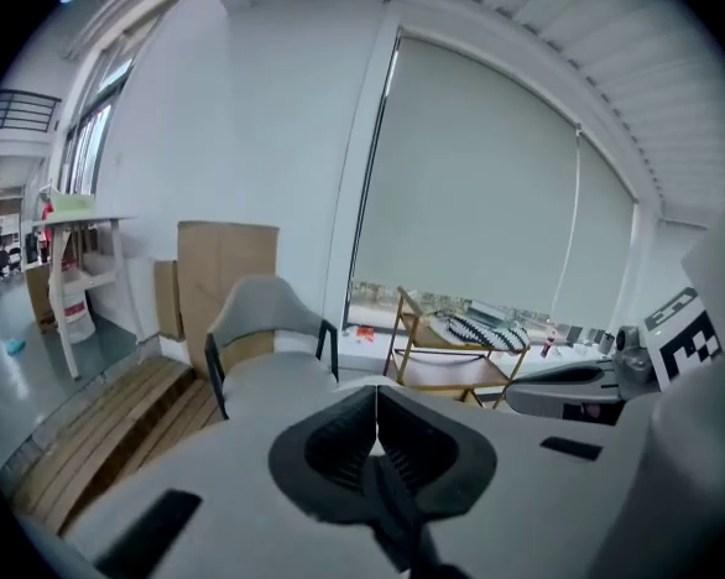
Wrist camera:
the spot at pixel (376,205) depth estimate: 39.6 inches.
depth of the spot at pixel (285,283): 35.0 inches.
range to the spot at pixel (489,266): 42.8 inches.
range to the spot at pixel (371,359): 39.5 inches.
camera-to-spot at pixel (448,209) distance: 39.5 inches.
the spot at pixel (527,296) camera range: 45.1 inches.
